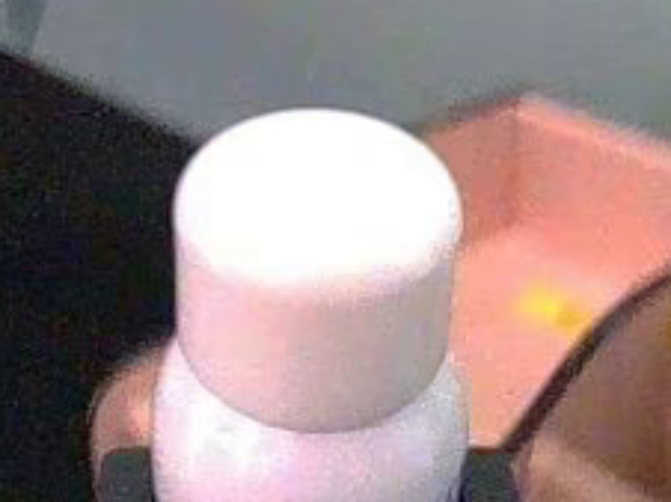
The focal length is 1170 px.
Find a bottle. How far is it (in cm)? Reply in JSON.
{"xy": [307, 402], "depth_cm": 12.6}
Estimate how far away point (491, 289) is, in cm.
41.3
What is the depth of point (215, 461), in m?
0.133
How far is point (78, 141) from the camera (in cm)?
76.5
